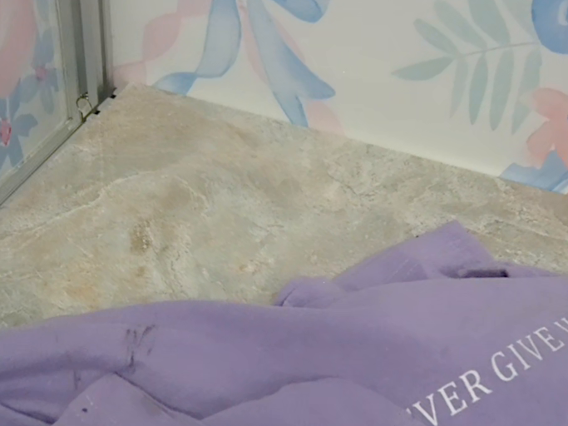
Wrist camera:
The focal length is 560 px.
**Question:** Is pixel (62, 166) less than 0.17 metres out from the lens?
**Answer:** No

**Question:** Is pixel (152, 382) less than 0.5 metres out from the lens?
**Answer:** Yes

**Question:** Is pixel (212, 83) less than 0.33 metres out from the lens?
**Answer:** No

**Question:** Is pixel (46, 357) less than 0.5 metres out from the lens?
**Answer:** Yes

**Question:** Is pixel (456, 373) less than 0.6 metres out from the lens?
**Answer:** Yes

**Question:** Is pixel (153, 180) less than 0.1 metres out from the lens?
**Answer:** No

